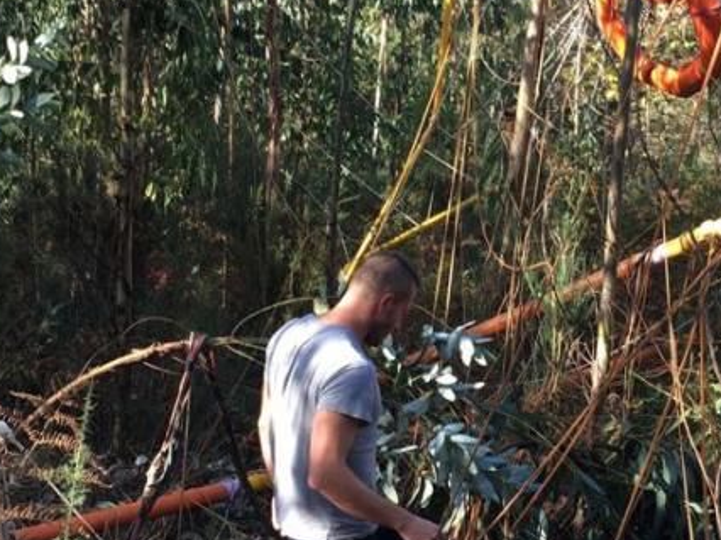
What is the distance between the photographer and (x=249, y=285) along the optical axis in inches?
290

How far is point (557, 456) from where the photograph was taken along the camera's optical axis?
4536mm

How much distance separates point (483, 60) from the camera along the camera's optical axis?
641cm

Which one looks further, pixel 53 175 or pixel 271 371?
pixel 53 175

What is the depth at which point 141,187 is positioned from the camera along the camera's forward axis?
689cm

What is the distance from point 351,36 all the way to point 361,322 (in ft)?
9.89

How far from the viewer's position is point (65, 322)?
276 inches

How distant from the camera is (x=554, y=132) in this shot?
5981mm

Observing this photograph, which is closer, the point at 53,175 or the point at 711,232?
the point at 711,232

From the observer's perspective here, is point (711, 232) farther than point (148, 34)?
No

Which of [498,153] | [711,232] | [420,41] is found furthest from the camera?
[420,41]

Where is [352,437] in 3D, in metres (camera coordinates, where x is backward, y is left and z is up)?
(-3.58, 0.02, -0.43)

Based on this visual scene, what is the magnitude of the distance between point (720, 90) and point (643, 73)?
69cm

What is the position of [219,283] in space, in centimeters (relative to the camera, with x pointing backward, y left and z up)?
(-742, 74, -7)

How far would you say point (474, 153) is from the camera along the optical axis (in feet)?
19.8

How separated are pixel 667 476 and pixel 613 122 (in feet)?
4.63

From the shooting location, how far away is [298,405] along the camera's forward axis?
3.71 meters

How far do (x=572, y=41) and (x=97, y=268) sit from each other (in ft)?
8.57

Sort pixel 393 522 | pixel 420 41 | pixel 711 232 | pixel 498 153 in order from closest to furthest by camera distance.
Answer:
pixel 393 522 → pixel 711 232 → pixel 498 153 → pixel 420 41

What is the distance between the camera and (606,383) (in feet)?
13.4

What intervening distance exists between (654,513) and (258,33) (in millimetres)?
3777

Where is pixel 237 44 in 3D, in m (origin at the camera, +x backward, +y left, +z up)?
(-7.56, 0.65, 1.20)

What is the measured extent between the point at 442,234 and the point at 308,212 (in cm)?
130
